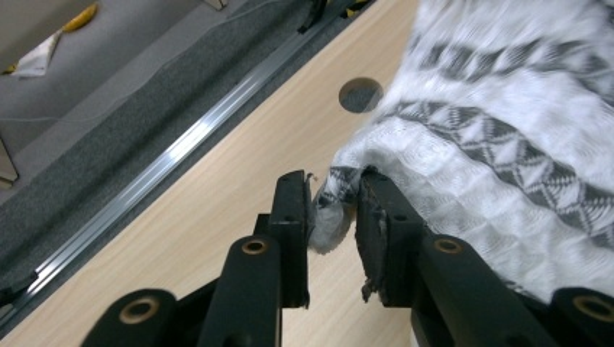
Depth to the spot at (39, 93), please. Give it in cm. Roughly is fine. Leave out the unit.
147
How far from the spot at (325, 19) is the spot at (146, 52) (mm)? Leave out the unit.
831
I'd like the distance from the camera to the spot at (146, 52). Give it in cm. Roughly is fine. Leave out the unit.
144
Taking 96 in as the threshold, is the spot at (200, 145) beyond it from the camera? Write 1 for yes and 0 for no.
0
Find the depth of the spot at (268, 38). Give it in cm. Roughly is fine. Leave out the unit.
132
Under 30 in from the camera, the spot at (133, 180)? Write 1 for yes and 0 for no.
0
